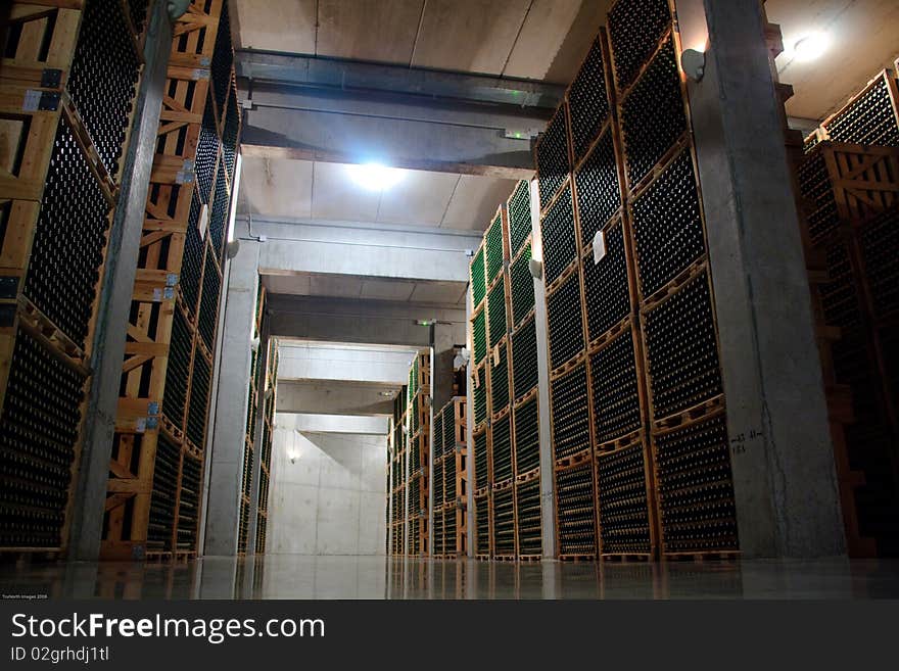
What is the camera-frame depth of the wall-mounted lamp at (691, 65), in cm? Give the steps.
Edge pixels: (693, 48), (693, 81)
Physical size across the line of sight ≈ 29.0 cm
Size in the image = 81 - 48 = 33 px
Focal length ≈ 670 px
Depth = focal length × physical size / size in the image = 670 × 29.0 / 33 = 588.8 cm
